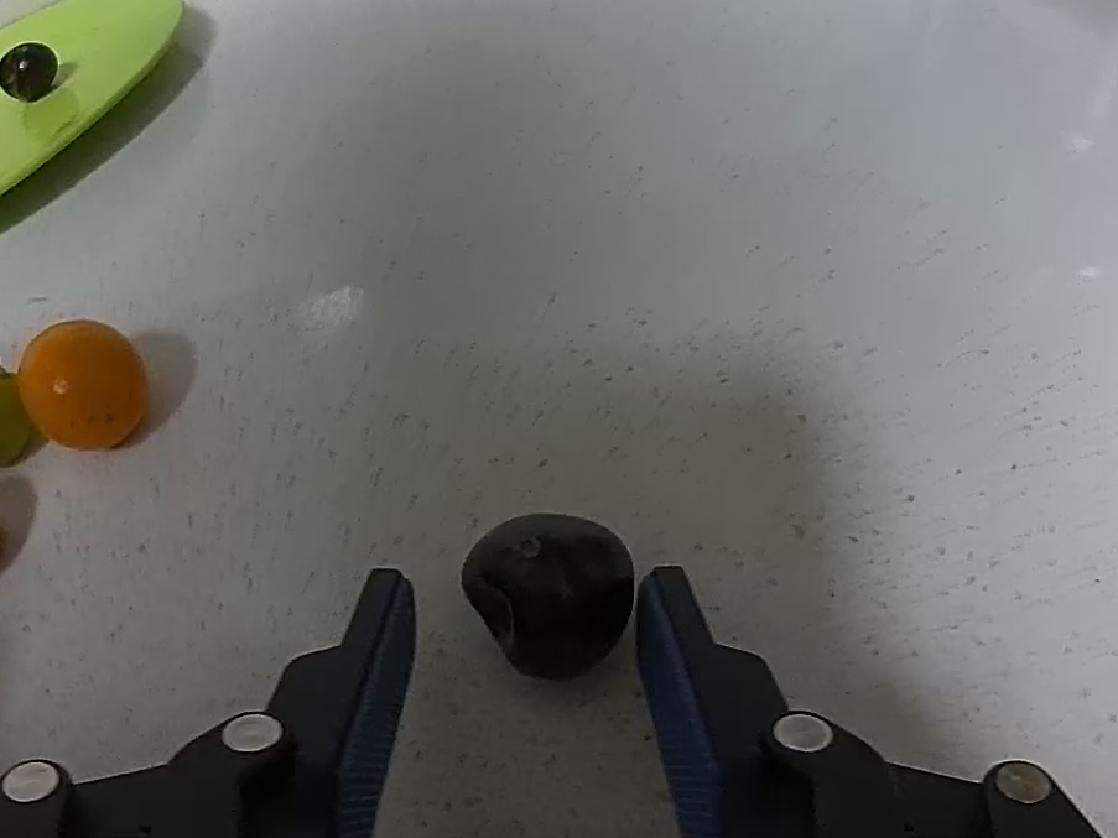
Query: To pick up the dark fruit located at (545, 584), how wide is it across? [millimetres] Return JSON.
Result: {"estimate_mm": 25}
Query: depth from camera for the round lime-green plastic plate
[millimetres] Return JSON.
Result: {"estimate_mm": 304}
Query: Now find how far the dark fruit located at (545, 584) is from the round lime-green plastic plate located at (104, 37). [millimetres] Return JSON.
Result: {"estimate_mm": 345}
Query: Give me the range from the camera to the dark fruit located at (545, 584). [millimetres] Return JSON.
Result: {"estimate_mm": 114}
